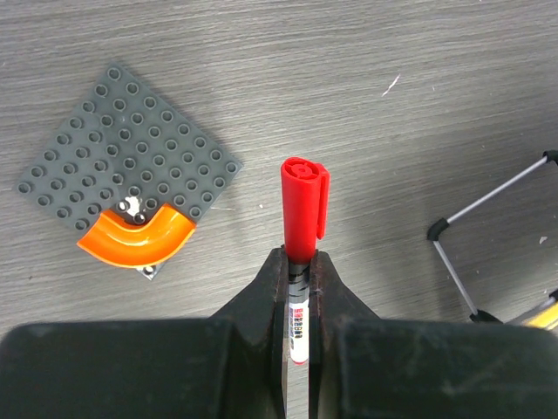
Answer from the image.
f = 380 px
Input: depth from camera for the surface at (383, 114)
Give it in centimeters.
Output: about 33.8 centimeters
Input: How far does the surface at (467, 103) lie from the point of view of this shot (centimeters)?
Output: about 34.7 centimeters
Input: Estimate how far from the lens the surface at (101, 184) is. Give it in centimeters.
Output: about 31.0 centimeters
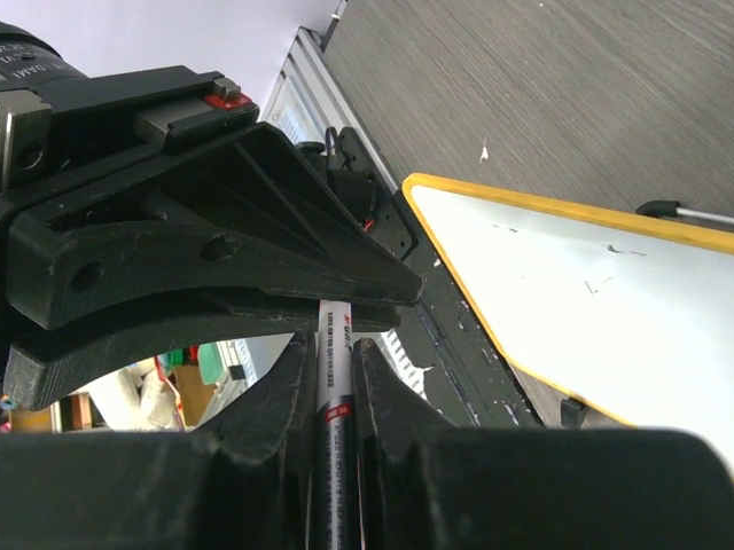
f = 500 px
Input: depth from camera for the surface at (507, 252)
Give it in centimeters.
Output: about 26.8 centimeters
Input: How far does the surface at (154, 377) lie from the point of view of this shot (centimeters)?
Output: about 310.5 centimeters
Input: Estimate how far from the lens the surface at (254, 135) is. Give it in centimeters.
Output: about 16.0 centimeters
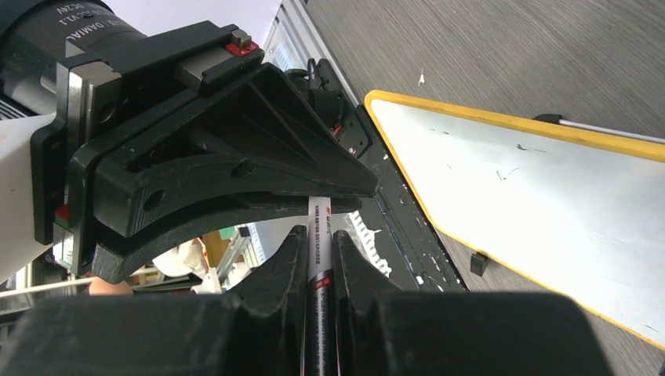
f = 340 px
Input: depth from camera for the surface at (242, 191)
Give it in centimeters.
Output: about 12.8 centimeters
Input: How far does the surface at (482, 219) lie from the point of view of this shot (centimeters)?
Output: about 29.4 centimeters
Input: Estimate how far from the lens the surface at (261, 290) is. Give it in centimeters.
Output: about 7.9 centimeters
